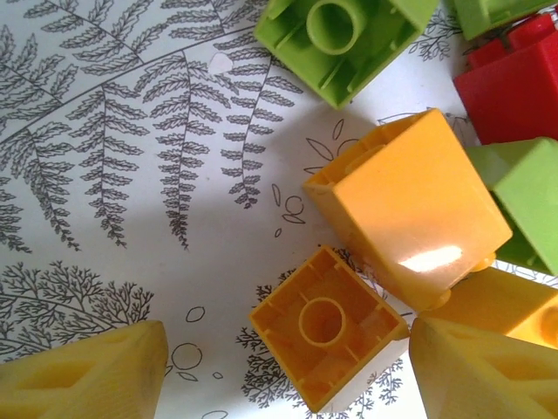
[request] Would a gripper nudging the orange-yellow lego at (405, 200) straight to the image's vertical midline push it left or right?
[reply] Left.
[request] If the robot pushed the orange-yellow lego at (405, 200) sideways toward the green brick at (518, 170), would it push to the right or left, as seen by the camera?
[reply] Right.
[request] Which gripper side, left or right, should face away from the green brick at (518, 170) for a sideways push, as the camera sees it?
[reply] Left.
[request] Which side edge of the image, left or right, would the red block at (508, 91) reach if pushed sideways along the longest route out?
[reply] Left.
